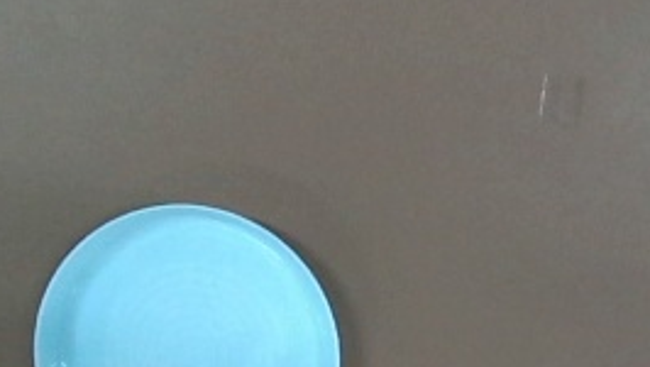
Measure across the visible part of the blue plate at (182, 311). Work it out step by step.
Real size: about 18.6 cm
Edges: (35, 355), (338, 355)
Apparent size = 338 - 35 = 303 px
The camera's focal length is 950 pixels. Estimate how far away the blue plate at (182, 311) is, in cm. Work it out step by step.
Depth = focal length * real size / apparent size = 950 * 18.6 / 303 = 58.3 cm
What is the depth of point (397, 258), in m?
0.58
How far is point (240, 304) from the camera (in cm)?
58.3
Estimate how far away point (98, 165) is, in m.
0.57
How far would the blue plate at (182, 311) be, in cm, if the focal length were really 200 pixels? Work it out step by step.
Depth = focal length * real size / apparent size = 200 * 18.6 / 303 = 12.3 cm
